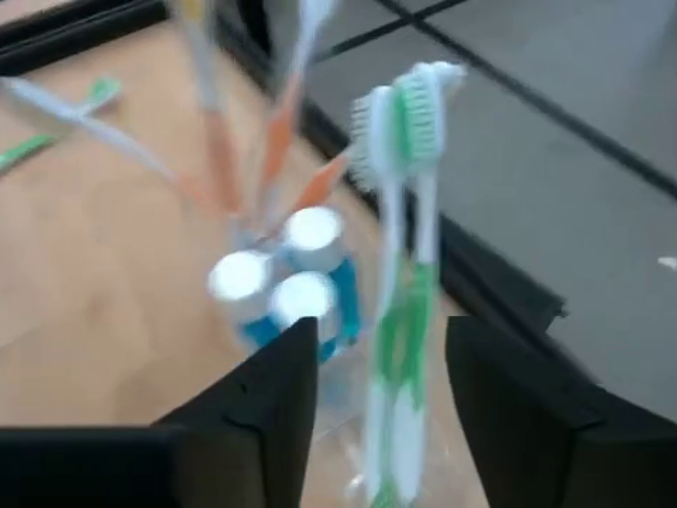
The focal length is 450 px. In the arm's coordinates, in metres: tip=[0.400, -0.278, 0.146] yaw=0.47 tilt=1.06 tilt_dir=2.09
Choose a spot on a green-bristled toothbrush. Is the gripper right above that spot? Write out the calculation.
Green-bristled toothbrush: pixel (430, 82)
Spot straight below the gripper: (386, 478)
Offset right in the image ≈ 0.018 m
Offset up in the image ≈ 0.062 m
Image right, in the arm's axes = (cos(yaw), sin(yaw)) = (cos(0.47), sin(0.47)) = (0.892, 0.453)
Image up, in the arm's axes = (-sin(yaw), cos(yaw)) = (-0.453, 0.892)
Move = offset right × image right + offset up × image up = 0.018 × (0.892, 0.453) + 0.062 × (-0.453, 0.892) = (-0.012, 0.063) m
New position = tip + move = (0.400, -0.278) + (-0.012, 0.063) = (0.388, -0.215) m
Length of the move = √((-0.012)² + 0.063²) = 0.064 m
Lined up (within 0.02 m)? 0.064 ≥ 0.02, so no
